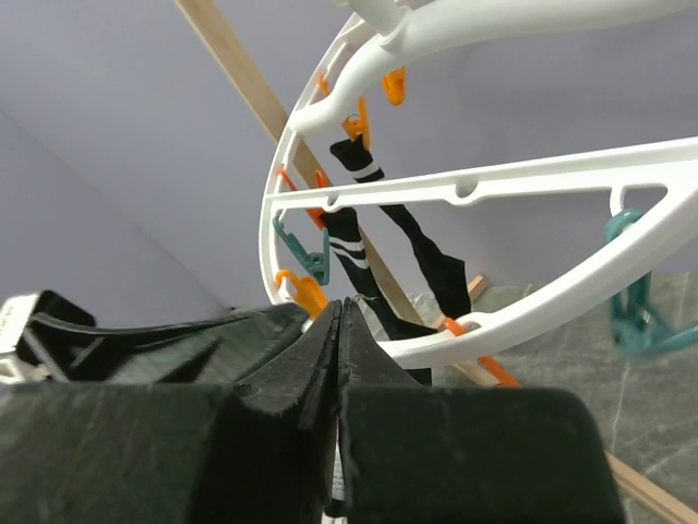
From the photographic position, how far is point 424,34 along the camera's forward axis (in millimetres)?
207

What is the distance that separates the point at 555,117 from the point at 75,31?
1.986 ft

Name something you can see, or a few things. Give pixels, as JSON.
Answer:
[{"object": "hanger", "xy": [491, 180]}]

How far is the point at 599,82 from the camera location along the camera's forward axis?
43.0cm

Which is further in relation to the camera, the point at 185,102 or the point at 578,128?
the point at 185,102

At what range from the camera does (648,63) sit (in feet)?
1.331

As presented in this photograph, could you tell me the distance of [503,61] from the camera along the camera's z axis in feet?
1.446

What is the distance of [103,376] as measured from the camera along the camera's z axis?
0.590ft

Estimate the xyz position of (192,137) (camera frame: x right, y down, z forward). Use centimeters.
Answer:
(-24.3, -18.1, 63.0)

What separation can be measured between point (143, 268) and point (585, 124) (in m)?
0.793

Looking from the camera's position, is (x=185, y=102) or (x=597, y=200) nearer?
(x=597, y=200)

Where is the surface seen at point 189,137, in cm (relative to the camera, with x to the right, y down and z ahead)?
(-24.9, -18.1, 63.1)

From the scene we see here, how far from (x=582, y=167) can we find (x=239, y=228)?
2.261ft

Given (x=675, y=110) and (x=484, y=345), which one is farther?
(x=675, y=110)

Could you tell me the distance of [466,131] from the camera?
1.674 ft

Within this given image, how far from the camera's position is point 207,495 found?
33 millimetres

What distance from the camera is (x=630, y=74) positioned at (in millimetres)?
417

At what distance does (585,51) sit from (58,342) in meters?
0.484
